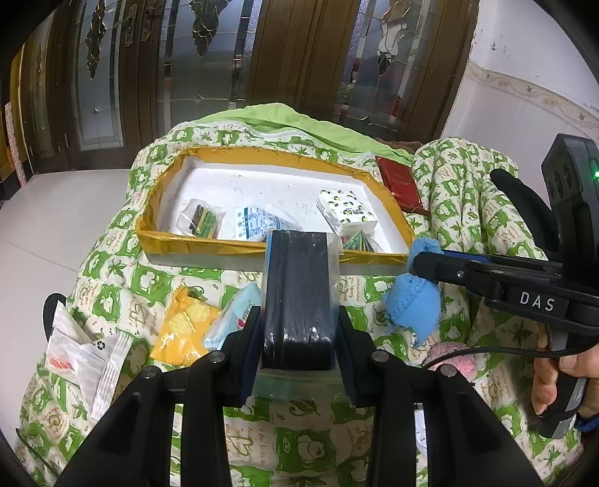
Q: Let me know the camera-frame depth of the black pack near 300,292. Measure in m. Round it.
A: Roughly 0.11 m from the viewpoint.
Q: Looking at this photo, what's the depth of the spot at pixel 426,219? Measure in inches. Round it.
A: Maybe 13 in.
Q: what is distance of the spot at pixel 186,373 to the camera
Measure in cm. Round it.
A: About 7 cm.
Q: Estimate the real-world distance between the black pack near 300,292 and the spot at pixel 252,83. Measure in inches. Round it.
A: 43 in
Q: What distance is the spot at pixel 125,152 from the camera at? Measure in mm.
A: It's about 1033 mm away.
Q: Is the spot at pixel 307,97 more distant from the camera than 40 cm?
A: Yes.
